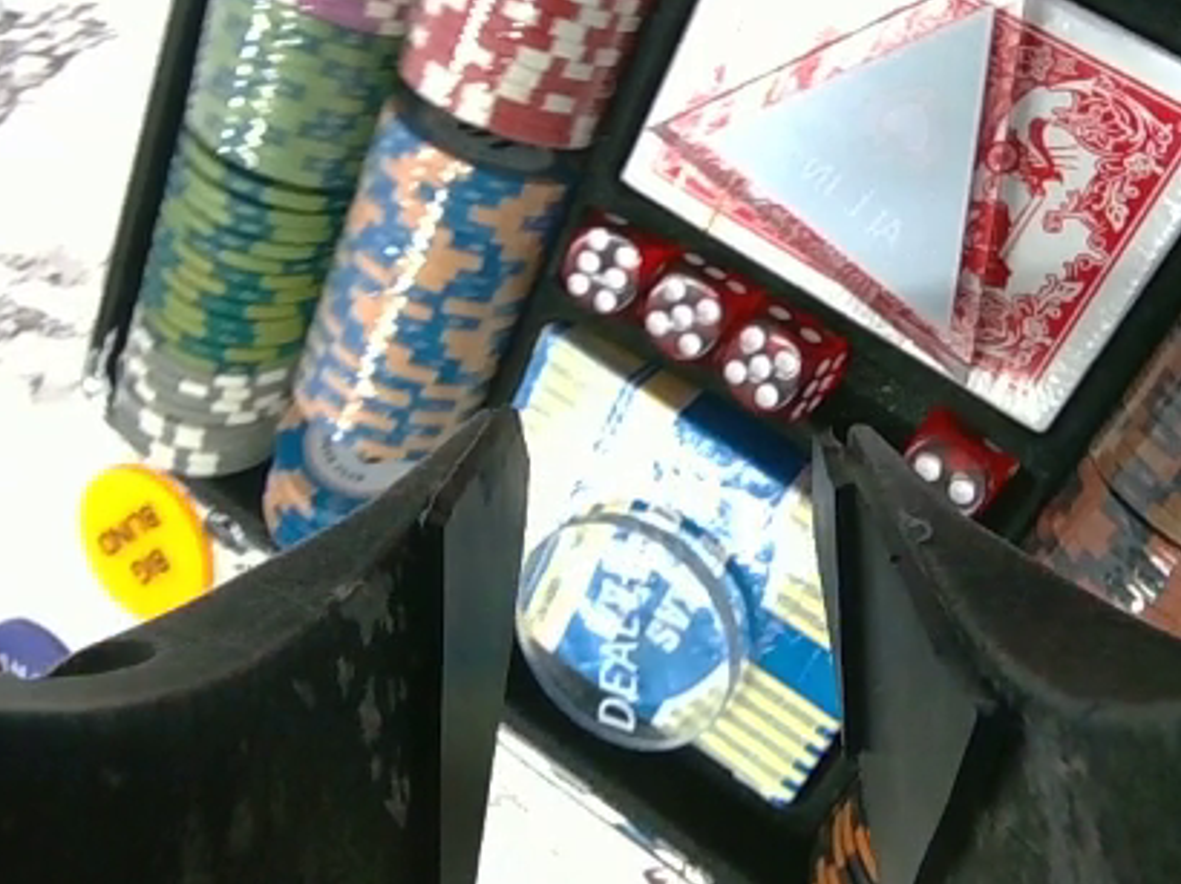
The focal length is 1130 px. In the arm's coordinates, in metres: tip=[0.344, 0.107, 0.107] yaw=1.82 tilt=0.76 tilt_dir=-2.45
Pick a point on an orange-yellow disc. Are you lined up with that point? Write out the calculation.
Orange-yellow disc: at (148, 548)
Going straight down, the gripper lands at: (825, 341)
Offset right in the picture ≈ -0.213 m
Offset up in the picture ≈ -0.082 m
Picture right, in the arm's axes = (cos(yaw), sin(yaw)) = (cos(1.82), sin(1.82)) = (-0.247, 0.969)
Picture up, in the arm's axes = (-sin(yaw), cos(yaw)) = (-0.969, -0.247)
Move = offset right * picture right + offset up * picture up = -0.213 * (-0.247, 0.969) + (-0.082) * (-0.969, -0.247) = (0.132, -0.186) m
Target = tip + move = (0.344, 0.107) + (0.132, -0.186) = (0.476, -0.079) m
Length of the move = sqrt(0.132^2 + (-0.186)^2) = 0.228 m
Lined up (within 0.02 m)? 0.228 >= 0.02, so no
